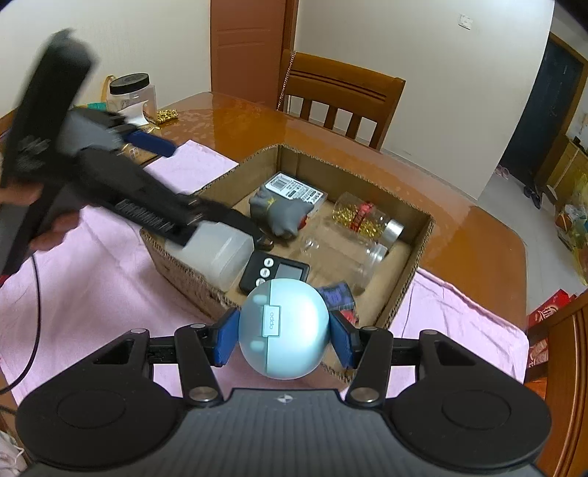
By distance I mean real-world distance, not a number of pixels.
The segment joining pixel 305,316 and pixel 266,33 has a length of 2.15 m.
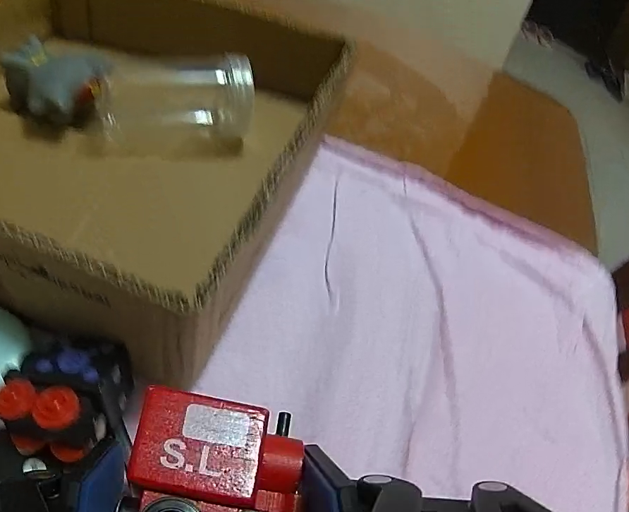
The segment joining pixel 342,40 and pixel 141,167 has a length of 0.16 m.
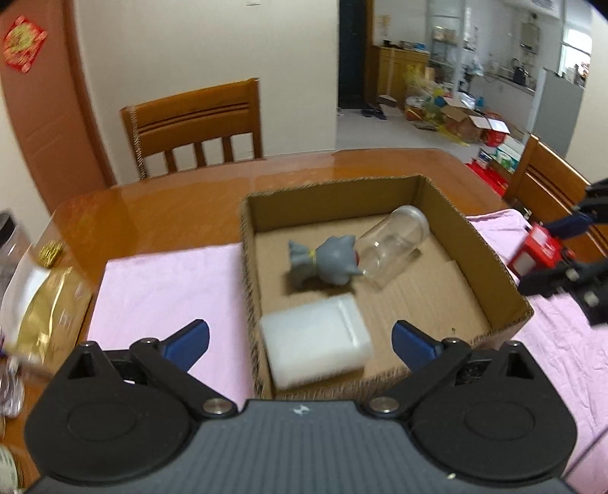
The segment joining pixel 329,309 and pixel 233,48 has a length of 1.90 m.
